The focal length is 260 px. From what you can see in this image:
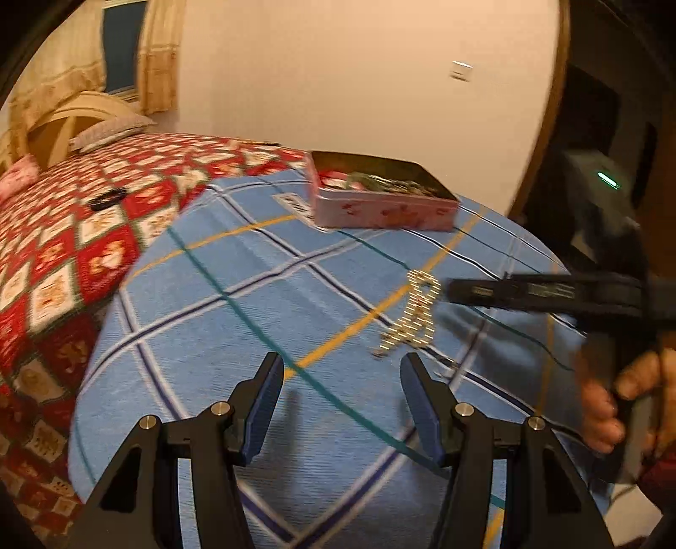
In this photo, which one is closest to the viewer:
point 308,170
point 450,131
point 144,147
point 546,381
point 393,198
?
point 546,381

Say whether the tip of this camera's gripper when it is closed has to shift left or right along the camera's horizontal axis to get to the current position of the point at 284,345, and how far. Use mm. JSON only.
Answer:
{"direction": "left", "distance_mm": 36}

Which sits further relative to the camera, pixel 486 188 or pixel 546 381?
pixel 486 188

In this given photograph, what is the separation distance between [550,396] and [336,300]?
203mm

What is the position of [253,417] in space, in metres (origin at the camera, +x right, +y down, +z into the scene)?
(-0.028, 0.041, 0.074)

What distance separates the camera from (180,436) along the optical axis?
0.063 m

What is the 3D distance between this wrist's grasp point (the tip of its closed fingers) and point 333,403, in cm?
3.2

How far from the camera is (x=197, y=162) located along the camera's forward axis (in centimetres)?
42.0

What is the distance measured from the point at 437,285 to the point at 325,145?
1.537 m

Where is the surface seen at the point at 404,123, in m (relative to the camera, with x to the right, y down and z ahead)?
(0.336, -0.887, 1.135)

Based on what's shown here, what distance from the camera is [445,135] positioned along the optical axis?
1.060 metres

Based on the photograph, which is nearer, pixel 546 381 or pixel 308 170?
pixel 546 381

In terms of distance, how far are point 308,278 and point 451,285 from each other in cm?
11.6

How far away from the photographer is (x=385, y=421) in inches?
5.35

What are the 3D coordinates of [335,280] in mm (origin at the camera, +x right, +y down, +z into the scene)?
(-4, -9, 223)

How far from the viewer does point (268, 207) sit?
0.293m

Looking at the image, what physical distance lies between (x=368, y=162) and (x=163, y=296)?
36.4 cm

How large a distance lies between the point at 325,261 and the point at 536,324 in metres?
0.230

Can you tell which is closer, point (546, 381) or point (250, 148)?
point (546, 381)

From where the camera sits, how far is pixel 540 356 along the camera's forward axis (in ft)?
0.598

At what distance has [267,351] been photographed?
0.521ft

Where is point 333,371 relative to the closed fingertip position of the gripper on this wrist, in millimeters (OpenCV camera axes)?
(-4, 16, 28)

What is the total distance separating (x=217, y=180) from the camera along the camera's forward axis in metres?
0.306

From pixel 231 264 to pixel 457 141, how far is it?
1.290 metres

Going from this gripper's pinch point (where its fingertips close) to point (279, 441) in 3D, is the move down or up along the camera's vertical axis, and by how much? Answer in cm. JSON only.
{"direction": "down", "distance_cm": 4.2}

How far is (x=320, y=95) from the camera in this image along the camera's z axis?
4.150 feet

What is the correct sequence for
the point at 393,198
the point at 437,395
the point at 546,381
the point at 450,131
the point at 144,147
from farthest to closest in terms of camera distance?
the point at 450,131 > the point at 144,147 > the point at 393,198 > the point at 546,381 > the point at 437,395
